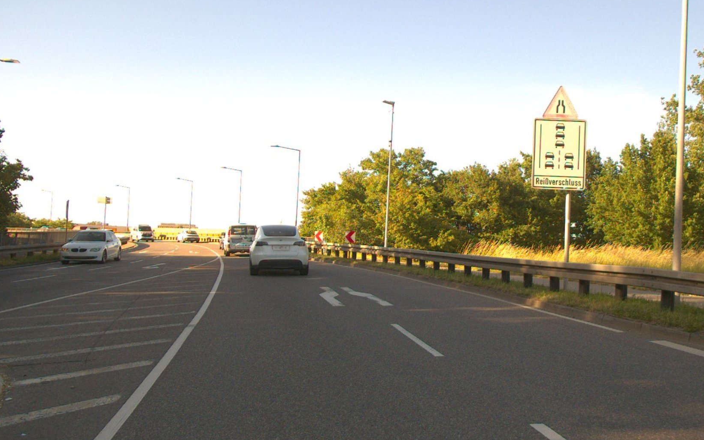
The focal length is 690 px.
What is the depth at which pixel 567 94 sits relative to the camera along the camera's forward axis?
1641 centimetres

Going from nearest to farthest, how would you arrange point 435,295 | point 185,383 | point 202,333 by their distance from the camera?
point 185,383 → point 202,333 → point 435,295

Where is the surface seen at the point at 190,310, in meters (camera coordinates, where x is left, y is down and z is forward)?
(3.06, 1.63, 13.26)

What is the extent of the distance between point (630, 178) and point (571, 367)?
2107 inches

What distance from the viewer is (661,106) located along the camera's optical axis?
72008mm

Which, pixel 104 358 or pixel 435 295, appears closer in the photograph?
pixel 104 358

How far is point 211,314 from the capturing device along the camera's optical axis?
41.2ft

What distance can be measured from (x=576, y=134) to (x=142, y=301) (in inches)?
414

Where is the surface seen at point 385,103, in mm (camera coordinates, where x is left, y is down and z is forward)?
(-1845, -6106, 38053)

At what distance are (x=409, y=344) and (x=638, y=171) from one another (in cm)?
5279

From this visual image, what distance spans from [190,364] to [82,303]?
7387mm

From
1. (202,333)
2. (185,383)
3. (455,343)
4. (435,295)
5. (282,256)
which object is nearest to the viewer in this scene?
(185,383)

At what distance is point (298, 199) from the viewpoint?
62.6 m

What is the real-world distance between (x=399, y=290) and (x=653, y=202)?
157 ft

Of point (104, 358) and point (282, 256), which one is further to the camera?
point (282, 256)

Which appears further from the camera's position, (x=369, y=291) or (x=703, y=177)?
(x=703, y=177)

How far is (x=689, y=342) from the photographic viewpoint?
9271 mm

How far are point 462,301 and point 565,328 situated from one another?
453 cm

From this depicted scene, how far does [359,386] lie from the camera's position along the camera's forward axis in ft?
22.4

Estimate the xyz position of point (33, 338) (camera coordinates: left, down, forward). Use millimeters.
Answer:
(4478, 1581, 9932)

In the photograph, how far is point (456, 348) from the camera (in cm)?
886

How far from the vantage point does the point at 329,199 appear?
61.2 m

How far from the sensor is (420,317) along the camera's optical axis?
40.6ft
